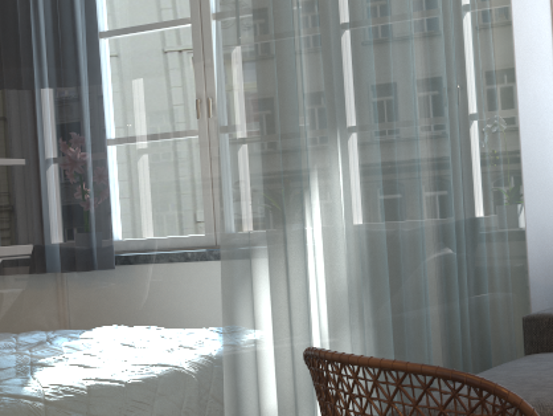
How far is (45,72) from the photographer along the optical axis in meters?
2.41

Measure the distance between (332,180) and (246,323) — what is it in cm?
57

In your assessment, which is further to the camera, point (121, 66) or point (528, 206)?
point (528, 206)

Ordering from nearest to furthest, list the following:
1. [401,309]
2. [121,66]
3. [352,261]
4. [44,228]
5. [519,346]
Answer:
[44,228]
[121,66]
[352,261]
[401,309]
[519,346]

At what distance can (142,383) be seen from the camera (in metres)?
2.58

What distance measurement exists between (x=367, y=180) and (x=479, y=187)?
2.68 feet

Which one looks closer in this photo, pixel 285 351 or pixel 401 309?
pixel 285 351

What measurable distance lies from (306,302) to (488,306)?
3.98 ft

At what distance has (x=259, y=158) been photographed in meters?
3.01

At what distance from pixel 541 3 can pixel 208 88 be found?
2.37m

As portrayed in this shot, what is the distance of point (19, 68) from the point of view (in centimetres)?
235

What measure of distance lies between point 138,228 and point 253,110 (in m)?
0.54

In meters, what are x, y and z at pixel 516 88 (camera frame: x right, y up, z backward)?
(0.93, 0.47, -4.49)

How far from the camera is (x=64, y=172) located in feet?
7.98

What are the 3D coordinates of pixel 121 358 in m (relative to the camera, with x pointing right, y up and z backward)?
(-0.32, -0.32, -2.53)

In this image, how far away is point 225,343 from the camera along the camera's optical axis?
2.84 metres

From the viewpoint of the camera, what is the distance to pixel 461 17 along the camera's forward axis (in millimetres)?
4090

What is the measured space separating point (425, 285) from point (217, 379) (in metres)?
1.12

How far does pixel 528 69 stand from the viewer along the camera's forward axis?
4.60 meters

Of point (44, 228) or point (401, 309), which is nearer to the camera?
point (44, 228)

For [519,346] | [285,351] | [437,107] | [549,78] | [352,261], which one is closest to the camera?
[285,351]

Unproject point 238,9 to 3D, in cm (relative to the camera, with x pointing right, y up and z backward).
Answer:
(-9, 49, -297)

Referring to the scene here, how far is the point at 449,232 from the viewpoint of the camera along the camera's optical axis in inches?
154
